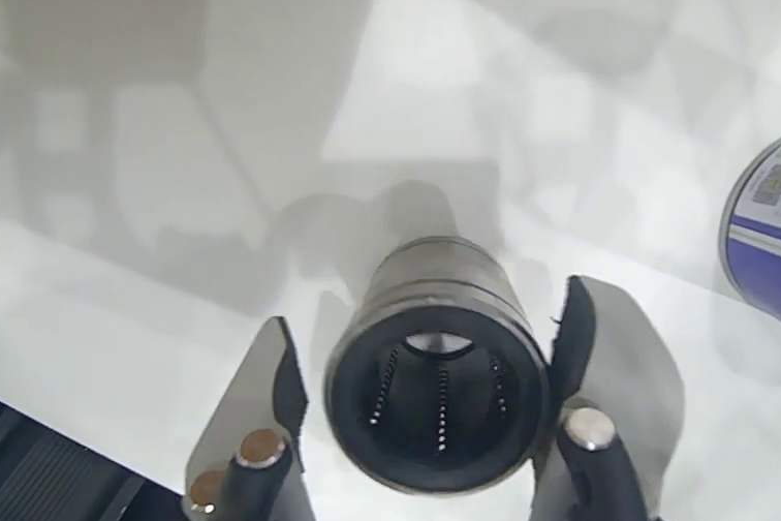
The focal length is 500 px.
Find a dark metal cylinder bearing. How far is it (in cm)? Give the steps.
Pixel: (467, 430)
Edges: (351, 323), (542, 423)
Apparent size = sqrt((542 - 351)**2 + (423 - 323)**2) = 216 px
True size ~ 4.6 cm
Depth = focal length * true size / apparent size = 500 * 4.6 / 216 = 10.6 cm
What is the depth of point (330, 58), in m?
0.147
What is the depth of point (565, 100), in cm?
15.0
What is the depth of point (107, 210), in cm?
16.5
